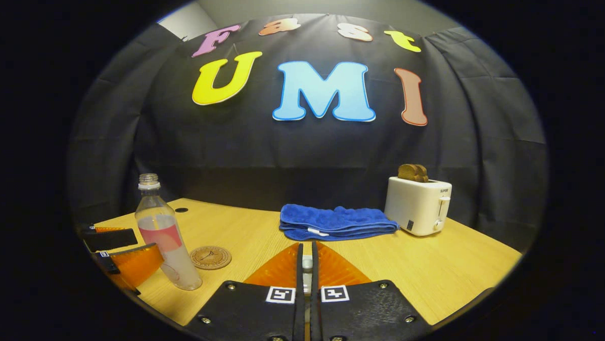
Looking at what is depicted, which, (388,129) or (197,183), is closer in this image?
(388,129)

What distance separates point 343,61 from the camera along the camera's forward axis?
573mm

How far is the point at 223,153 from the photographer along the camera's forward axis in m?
0.614

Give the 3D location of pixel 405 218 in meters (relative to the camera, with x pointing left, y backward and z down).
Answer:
(-0.298, -0.381, 0.155)

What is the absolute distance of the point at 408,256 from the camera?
24.5 centimetres

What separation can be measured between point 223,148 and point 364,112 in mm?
594

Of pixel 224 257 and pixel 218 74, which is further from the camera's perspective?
pixel 218 74

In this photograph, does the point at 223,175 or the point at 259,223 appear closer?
the point at 259,223

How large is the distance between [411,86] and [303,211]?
80.8 centimetres

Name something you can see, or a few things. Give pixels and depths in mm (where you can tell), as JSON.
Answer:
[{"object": "white toaster", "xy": [419, 205], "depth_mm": 331}, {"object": "folded blue towel", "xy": [335, 222], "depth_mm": 433}, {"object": "bottle", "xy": [164, 236]}]

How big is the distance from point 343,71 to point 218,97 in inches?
22.23

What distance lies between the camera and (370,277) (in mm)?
203

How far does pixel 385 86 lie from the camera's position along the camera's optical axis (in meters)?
0.556

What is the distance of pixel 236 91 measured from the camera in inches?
22.67

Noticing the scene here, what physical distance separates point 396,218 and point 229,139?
699mm

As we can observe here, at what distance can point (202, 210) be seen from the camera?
0.536 meters

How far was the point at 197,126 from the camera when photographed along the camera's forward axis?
0.601 m

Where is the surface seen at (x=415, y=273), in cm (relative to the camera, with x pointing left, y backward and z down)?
(-20.3, -18.0, 21.0)
